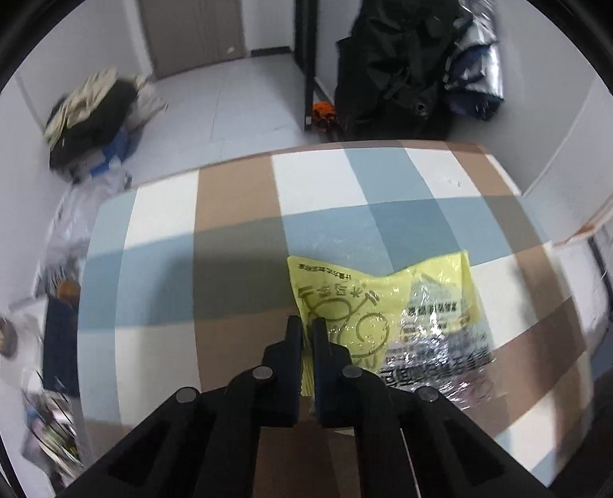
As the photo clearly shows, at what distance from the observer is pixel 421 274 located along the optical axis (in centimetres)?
13.7

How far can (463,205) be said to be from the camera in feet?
0.582

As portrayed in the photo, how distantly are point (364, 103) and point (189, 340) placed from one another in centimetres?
37.2

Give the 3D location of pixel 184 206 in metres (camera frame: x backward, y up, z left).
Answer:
(-0.167, 0.033, 0.091)

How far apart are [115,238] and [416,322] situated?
22.2 centimetres

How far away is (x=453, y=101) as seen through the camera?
0.792 ft

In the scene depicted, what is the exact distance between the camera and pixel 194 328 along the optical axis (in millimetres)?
125

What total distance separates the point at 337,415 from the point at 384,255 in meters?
0.111

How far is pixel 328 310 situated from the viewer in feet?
0.405

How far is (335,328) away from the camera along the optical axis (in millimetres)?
119

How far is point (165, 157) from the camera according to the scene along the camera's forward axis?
85.6 centimetres

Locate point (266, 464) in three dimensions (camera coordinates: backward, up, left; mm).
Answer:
(-89, -110, 21)

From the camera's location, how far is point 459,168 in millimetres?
202

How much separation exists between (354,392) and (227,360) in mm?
78

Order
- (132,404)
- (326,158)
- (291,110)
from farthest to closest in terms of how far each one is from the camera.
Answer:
(291,110) > (326,158) > (132,404)

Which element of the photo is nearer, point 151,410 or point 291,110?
point 151,410

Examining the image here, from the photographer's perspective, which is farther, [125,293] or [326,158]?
[326,158]

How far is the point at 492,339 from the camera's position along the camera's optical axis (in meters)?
0.123

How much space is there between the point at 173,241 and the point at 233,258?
1.92 inches

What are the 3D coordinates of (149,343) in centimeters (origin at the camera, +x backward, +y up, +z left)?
(-11.7, -5.5, 9.4)

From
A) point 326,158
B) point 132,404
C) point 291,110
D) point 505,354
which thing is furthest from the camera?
point 291,110

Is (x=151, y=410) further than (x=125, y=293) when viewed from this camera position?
No

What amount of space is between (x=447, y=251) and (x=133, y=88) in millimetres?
1331
